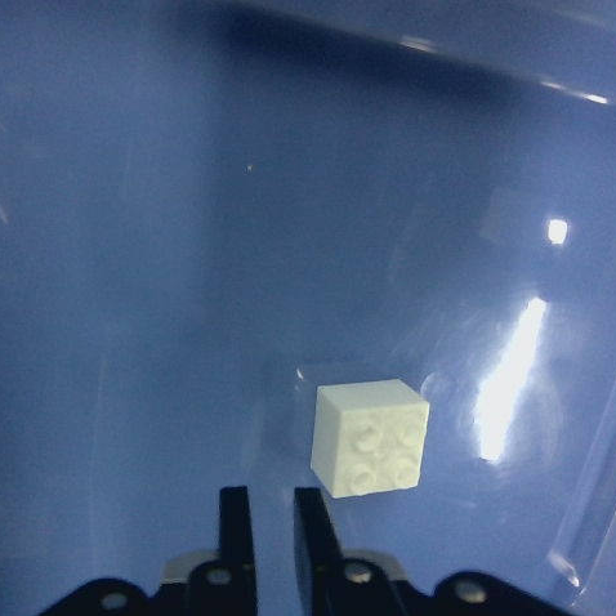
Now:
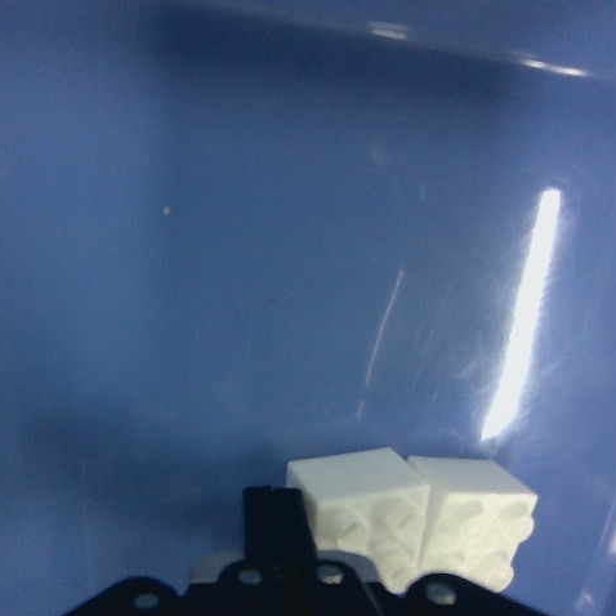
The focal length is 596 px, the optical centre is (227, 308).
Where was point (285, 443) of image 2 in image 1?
[321, 365]
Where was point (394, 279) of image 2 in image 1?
[419, 241]
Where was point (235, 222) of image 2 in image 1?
[303, 182]
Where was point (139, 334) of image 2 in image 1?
[223, 261]
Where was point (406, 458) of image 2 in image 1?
[415, 391]
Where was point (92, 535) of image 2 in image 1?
[167, 420]
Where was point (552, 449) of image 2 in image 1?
[534, 401]
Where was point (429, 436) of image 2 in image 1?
[435, 375]
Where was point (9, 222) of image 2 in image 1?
[141, 163]
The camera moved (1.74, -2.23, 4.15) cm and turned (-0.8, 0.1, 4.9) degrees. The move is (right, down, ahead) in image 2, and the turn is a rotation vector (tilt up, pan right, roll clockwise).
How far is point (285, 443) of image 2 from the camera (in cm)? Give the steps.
In image 1: (321, 365)
Lens distortion: small
Corrected for the turn = (321, 365) rotated by (0.8, -0.1, -4.9) degrees = (324, 348)
Shift in y = 348 - 443 = -95 px
Pixels from centre = 348 - 308 = 40 px
Depth = (focal length * move down - pixels from centre * move ahead) / shift = (596 * (-2.23) - 40 * 4.15) / (-95) = (-1329.08 - 166) / (-95) = -1495.08 / (-95) = 15.7 cm
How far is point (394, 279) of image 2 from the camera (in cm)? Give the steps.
In image 1: (419, 241)
Lens distortion: small
Corrected for the turn = (419, 241) rotated by (0.8, -0.1, -4.9) degrees = (411, 216)
Shift in y = 216 - 279 = -63 px
Pixels from centre = 216 - 308 = -92 px
Depth = (focal length * move down - pixels from centre * move ahead) / shift = (596 * (-2.23) - (-92) * 4.15) / (-63) = (-1329.08 - (-381.8)) / (-63) = -947.28 / (-63) = 15.0 cm
